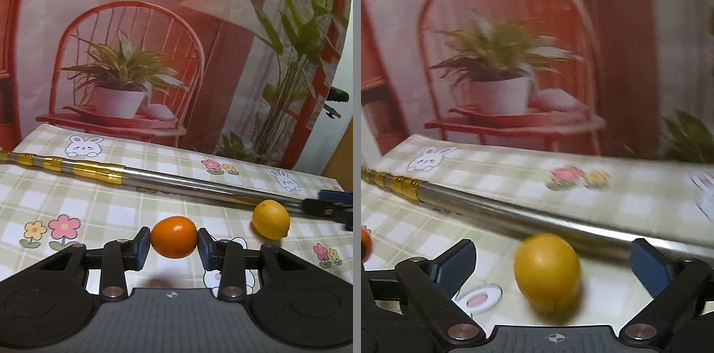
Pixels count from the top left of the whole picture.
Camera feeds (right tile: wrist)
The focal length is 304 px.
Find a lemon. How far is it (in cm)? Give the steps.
Location: (546, 272)
Edges: (514, 273), (580, 273)
Apparent size = 580 - 514 = 66 px
Physical size ≈ 5.4 cm
Distance = focal length × physical size / apparent size = 304 × 5.4 / 66 = 24.9 cm
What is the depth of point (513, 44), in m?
0.580
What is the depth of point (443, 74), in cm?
67.3
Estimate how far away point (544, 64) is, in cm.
58.9
